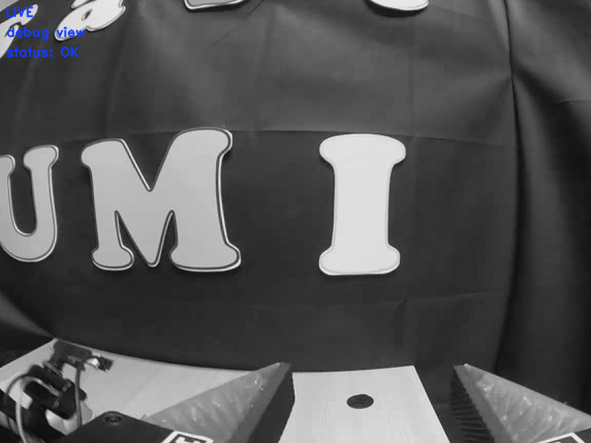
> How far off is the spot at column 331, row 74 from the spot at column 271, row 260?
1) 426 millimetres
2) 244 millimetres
1)
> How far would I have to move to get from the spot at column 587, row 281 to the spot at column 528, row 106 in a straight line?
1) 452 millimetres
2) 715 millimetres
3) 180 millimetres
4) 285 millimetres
1)
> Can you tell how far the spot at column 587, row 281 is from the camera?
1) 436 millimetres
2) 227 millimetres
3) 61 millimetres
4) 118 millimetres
1)
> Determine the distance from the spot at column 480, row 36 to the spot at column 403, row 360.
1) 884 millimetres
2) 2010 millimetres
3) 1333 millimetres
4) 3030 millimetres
1)
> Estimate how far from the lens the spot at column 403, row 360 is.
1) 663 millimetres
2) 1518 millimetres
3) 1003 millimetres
1)
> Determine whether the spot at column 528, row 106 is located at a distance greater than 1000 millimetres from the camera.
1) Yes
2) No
2)
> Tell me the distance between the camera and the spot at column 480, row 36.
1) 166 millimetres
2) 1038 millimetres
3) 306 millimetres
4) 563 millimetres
4)
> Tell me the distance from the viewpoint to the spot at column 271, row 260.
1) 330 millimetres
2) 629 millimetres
2)
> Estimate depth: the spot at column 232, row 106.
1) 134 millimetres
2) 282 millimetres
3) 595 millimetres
3)
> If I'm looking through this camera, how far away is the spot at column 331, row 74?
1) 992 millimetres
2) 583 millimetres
2)
